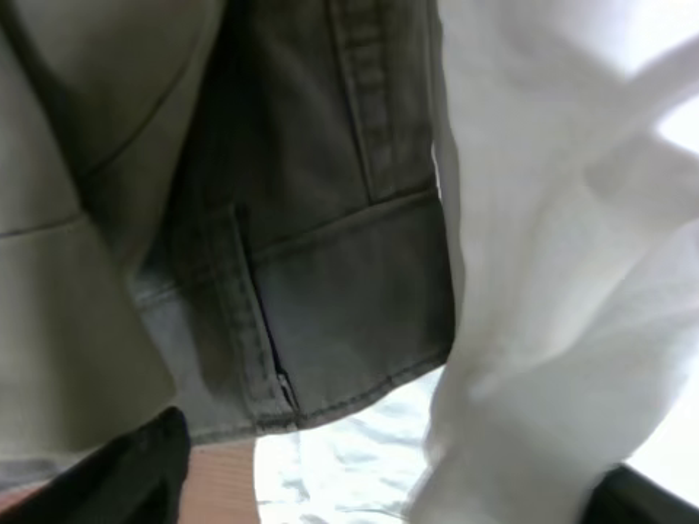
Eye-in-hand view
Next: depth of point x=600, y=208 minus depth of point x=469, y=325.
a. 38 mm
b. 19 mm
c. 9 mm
a
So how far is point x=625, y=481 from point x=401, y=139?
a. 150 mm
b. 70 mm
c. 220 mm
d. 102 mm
b
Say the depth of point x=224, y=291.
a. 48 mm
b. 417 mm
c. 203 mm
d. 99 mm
d
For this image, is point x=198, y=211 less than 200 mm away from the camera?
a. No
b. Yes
b
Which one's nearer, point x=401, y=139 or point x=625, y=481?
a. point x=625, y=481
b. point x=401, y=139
a
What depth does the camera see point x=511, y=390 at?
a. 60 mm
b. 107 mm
b
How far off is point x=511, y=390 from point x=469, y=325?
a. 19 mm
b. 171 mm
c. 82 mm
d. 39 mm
a
